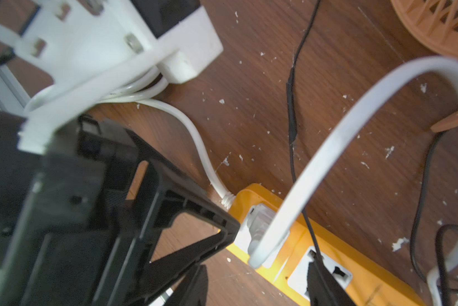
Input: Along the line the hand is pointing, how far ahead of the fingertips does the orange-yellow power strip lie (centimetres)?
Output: 1.0cm
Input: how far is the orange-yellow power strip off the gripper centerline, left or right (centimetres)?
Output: right: 9.1cm
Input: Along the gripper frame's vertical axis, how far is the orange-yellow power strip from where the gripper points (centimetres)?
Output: down: 4.0cm
